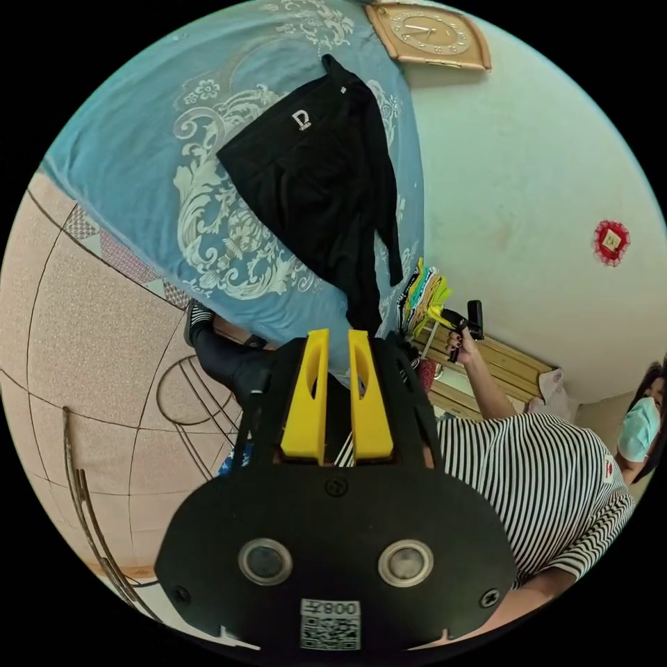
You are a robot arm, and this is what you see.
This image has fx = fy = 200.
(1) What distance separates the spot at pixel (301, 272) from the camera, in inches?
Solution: Around 20.4 inches
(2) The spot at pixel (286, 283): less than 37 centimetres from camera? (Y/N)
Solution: N
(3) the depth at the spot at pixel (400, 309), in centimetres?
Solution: Around 151.0 centimetres
